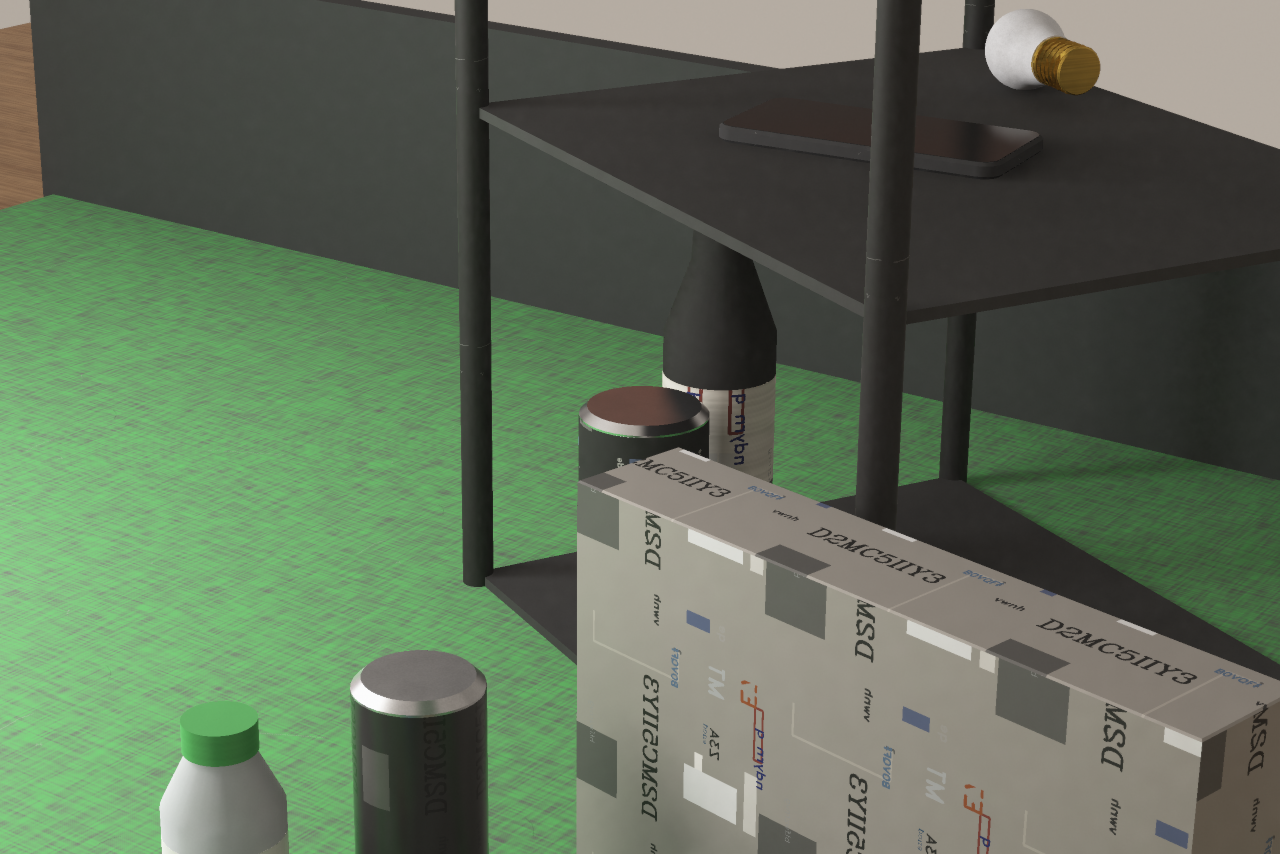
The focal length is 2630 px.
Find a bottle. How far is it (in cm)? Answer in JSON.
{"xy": [223, 787], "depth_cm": 100.7}
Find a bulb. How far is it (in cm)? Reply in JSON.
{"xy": [1039, 54], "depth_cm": 134.0}
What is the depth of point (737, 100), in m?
1.35
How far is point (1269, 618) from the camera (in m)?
1.40
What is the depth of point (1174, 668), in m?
0.90
